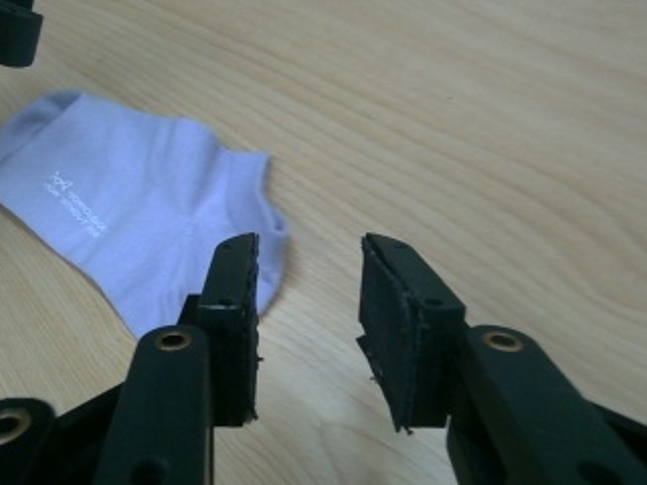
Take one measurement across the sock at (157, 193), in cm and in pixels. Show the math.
Real size ≈ 8.0 cm
Edge pixels: (83, 270), (214, 135)
Size in the image = √((214 - 83)² + (270 - 135)²) = 188 px
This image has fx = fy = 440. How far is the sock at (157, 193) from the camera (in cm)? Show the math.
Depth = focal length · real size / size in the image = 440 · 8.0 / 188 = 18.7 cm
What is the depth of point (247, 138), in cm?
21.1
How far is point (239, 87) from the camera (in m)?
0.234
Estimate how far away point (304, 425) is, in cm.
13.5
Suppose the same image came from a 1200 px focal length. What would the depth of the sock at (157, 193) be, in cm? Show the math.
Depth = focal length · real size / size in the image = 1200 · 8.0 / 188 = 51.1 cm
